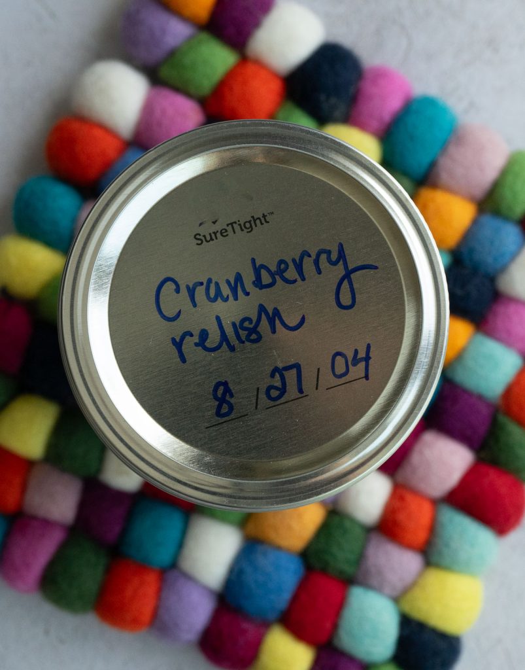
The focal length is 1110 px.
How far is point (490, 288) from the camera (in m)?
0.29
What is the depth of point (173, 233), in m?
0.25
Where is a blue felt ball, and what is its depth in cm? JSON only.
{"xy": [418, 136], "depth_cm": 28.7}
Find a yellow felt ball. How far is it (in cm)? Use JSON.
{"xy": [444, 600], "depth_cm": 28.6}
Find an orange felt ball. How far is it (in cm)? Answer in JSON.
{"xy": [286, 527], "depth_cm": 28.5}
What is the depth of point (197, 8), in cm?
29.0
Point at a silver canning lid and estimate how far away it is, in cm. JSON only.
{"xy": [252, 314], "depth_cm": 25.1}
